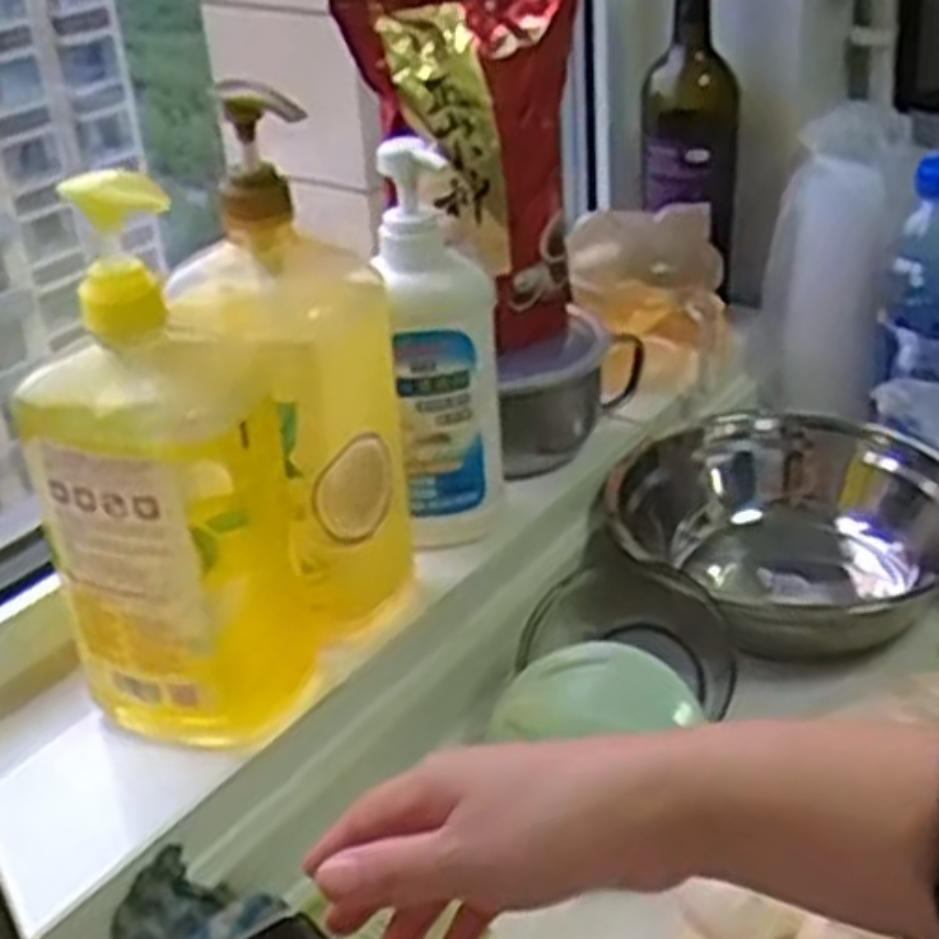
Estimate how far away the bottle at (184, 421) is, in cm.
63.3
